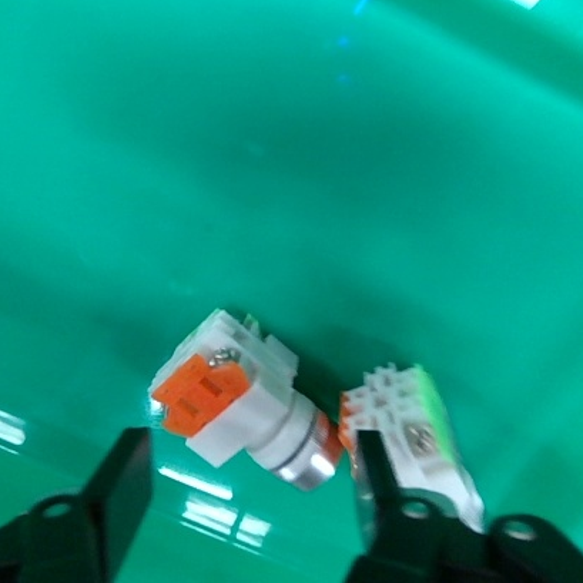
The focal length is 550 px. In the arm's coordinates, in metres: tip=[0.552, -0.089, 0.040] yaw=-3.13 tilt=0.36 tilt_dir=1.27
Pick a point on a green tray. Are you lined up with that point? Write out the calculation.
Green tray: at (121, 119)
Spot straight below the gripper: (259, 421)
Gap right in the image ≈ -0.045 m
Gap up in the image ≈ 0.091 m
Image right, in the arm's axes = (cos(yaw), sin(yaw)) = (cos(-3.13), sin(-3.13)) = (-1.000, -0.012)
Image up, in the arm's axes = (-sin(yaw), cos(yaw)) = (0.012, -1.000)
Move = gap right × image right + gap up × image up = -0.045 × (-1.000, -0.012) + 0.091 × (0.012, -1.000) = (0.046, -0.090) m
Goal = tip + move = (0.552, -0.089) + (0.046, -0.090) = (0.598, -0.179) m
Distance to move = √(0.046² + (-0.090)²) = 0.101 m
Lined up (within 0.02 m)? 0.101 ≥ 0.02, so no
